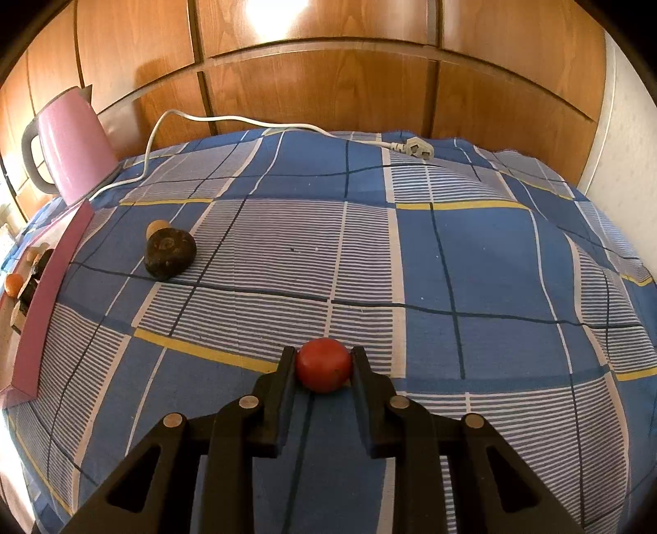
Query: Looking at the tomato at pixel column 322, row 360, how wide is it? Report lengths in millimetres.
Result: Around 25 millimetres, I'd say.
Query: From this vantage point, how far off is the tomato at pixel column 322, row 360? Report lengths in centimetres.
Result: Estimated at 11 centimetres.
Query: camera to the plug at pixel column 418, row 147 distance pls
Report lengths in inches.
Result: About 10 inches.
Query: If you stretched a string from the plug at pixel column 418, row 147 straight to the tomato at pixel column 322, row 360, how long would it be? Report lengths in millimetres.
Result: 267 millimetres or so.
